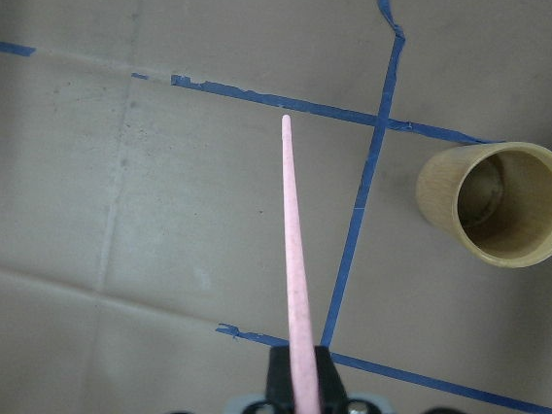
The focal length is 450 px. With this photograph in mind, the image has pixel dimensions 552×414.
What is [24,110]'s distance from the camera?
46.8cm

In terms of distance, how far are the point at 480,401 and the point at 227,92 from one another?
1.294ft

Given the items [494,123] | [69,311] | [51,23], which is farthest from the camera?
[69,311]

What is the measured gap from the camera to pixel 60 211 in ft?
1.56

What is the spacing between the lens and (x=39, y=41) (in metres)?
0.46

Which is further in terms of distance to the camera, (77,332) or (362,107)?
(77,332)

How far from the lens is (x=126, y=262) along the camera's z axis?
0.47 metres

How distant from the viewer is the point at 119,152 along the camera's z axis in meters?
0.46

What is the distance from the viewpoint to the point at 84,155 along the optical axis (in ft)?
1.53

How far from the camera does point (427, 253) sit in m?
0.43

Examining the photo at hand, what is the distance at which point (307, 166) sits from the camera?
439 mm

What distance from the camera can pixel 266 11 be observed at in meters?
0.43

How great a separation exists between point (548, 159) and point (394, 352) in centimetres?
24.2

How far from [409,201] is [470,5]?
0.603 ft

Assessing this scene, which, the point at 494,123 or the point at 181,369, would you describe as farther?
the point at 181,369

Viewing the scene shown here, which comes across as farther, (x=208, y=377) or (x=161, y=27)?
(x=208, y=377)

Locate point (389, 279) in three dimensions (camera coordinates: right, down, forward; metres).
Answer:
(0.111, 0.071, 0.442)

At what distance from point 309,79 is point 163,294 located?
26.6 cm

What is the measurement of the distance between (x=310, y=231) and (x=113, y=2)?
0.985 ft

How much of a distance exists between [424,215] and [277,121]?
165mm

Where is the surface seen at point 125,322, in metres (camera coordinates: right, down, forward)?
(-0.162, 0.124, 0.482)

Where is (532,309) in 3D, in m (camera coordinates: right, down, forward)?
(0.244, 0.098, 0.430)

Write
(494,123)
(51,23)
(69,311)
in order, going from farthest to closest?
(69,311), (51,23), (494,123)
